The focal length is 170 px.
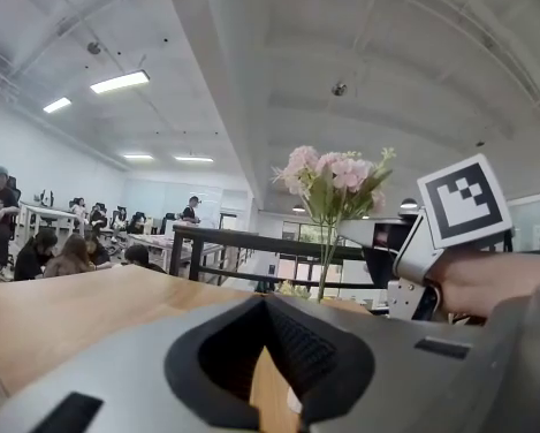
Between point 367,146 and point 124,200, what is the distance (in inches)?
298.90

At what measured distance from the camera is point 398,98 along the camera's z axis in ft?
7.609

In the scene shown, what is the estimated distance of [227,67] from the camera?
984 mm

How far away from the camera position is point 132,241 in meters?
1.668

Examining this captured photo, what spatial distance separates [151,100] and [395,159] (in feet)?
20.981

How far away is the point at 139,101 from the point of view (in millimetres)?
2870

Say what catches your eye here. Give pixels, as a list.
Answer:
- flowers (334, 176)

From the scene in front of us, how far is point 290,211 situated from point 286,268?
272.2cm

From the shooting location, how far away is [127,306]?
1.245ft

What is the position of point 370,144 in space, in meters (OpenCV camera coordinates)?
(2.523, -1.769, 3.878)

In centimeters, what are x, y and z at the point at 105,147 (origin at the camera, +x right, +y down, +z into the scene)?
(-550.5, -231.3, 414.7)

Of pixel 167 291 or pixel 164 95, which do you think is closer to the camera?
pixel 167 291

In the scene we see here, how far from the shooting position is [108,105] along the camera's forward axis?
9.060 feet

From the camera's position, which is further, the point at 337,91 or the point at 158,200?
the point at 158,200

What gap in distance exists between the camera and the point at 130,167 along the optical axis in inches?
193.14

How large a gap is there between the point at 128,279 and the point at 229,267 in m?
2.618

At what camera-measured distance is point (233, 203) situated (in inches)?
202.47

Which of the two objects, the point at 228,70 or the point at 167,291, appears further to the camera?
the point at 228,70
